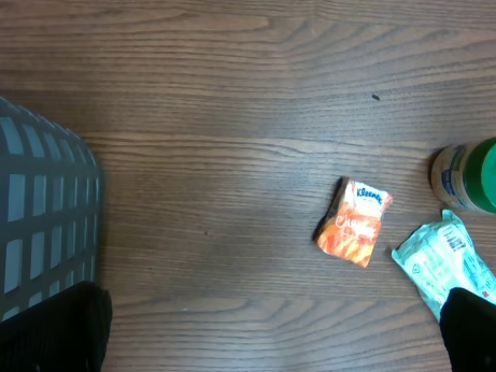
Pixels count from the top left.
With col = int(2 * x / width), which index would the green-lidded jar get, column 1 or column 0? column 1
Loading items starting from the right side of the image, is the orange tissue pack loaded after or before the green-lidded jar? after
